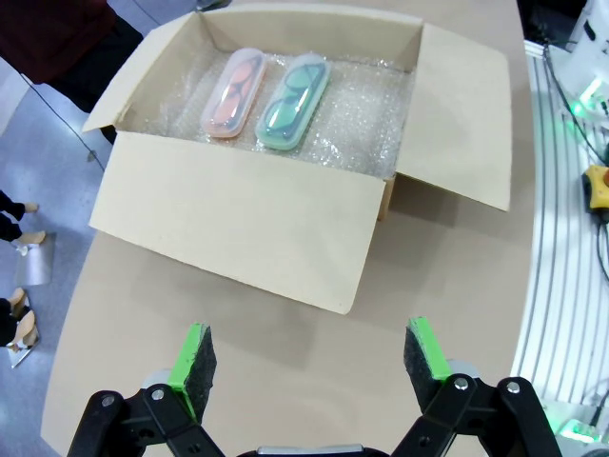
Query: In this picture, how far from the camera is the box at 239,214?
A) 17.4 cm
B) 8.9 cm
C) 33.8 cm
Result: C
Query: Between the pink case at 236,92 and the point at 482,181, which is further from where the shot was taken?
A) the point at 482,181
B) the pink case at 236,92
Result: B
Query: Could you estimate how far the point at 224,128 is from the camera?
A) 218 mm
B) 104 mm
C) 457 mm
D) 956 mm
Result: C
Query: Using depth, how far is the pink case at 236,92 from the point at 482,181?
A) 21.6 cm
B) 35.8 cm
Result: B
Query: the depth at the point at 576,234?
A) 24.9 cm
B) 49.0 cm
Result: B
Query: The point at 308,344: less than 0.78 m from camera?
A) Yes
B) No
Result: A
